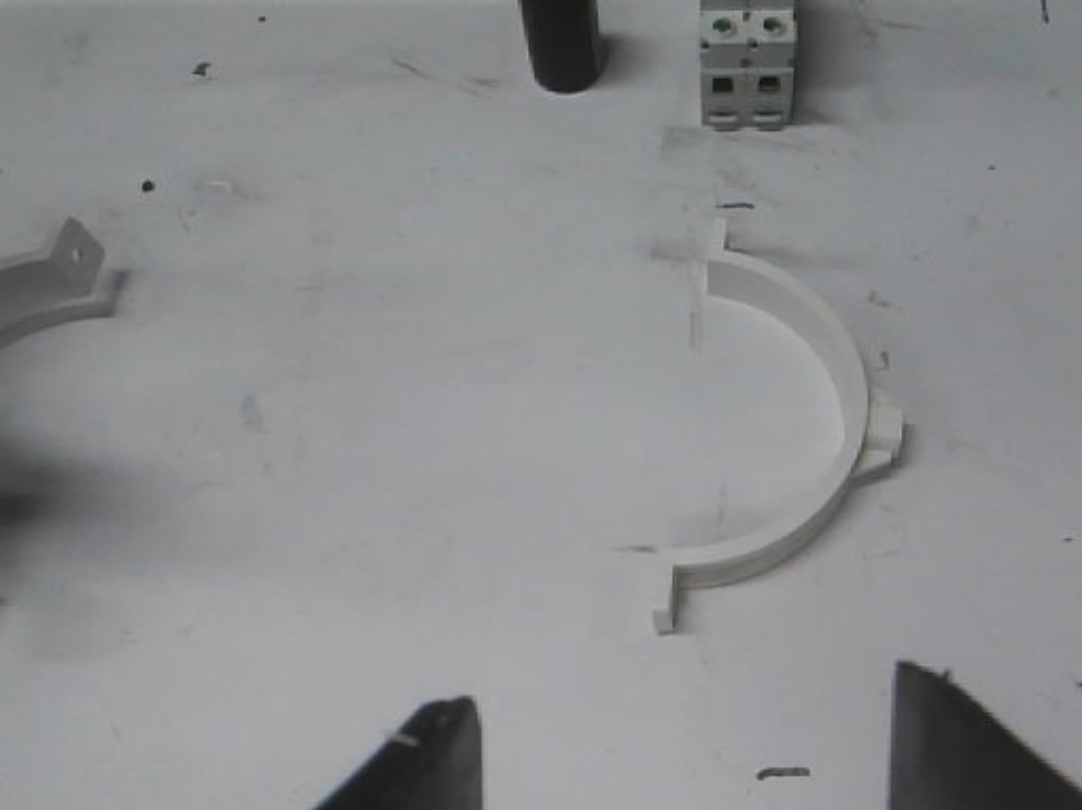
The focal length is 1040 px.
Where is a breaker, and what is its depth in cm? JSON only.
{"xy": [747, 41], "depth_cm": 38.5}
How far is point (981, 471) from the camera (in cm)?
35.1
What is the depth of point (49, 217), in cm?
41.5
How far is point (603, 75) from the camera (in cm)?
43.9
